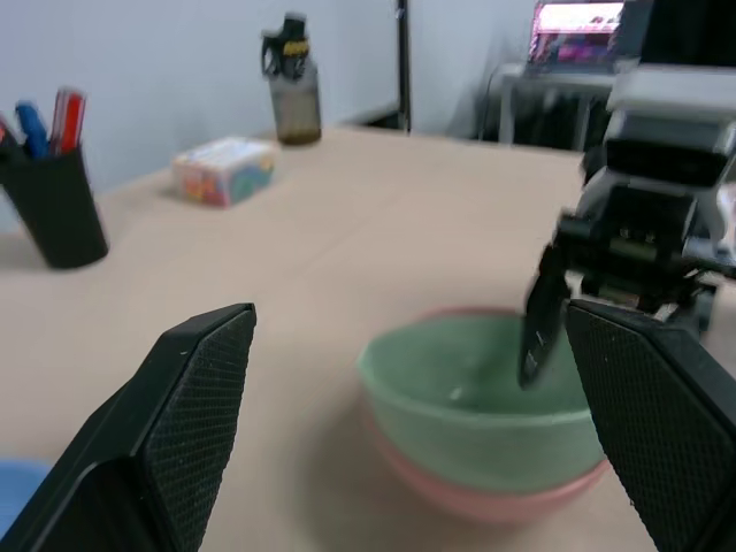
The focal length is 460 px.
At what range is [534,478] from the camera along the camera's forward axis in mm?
178

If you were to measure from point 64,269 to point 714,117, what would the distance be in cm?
56.0

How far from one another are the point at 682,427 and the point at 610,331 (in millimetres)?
23

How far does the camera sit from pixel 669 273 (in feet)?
0.630

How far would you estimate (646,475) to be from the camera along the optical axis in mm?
72

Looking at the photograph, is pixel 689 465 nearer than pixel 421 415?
Yes

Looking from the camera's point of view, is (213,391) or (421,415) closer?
(213,391)

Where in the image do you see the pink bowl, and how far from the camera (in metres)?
(483, 501), 0.187 metres

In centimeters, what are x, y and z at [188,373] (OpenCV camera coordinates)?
(-2.7, 1.4, 6.7)

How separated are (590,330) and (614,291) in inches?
5.44

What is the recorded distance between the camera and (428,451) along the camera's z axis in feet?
0.612

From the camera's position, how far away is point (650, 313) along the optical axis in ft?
0.681

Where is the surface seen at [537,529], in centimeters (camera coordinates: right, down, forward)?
(8.2, 12.4, 22.3)

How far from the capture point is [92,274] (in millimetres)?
475

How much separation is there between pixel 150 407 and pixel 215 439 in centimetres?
1.9

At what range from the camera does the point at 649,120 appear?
0.567ft

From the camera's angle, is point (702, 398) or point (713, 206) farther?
point (713, 206)

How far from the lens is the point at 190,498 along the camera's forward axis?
0.067 m
